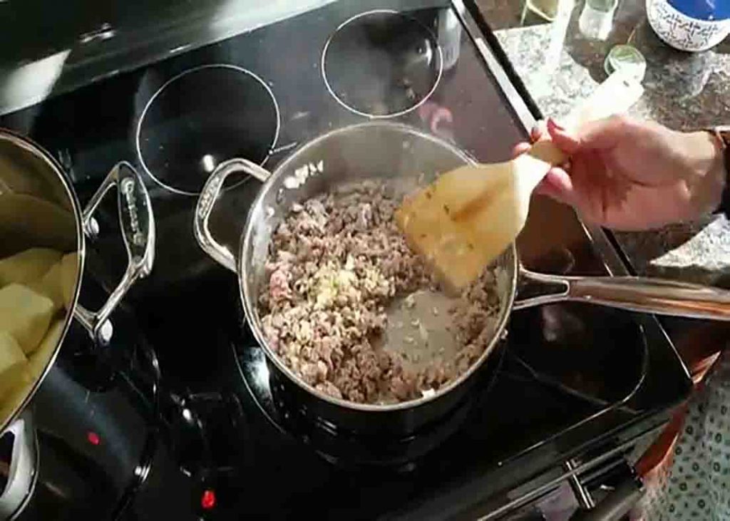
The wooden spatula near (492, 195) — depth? 1.51 meters.
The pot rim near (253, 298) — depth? 1.54 meters.
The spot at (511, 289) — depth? 1.50 meters.
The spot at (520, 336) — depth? 1.57 meters.
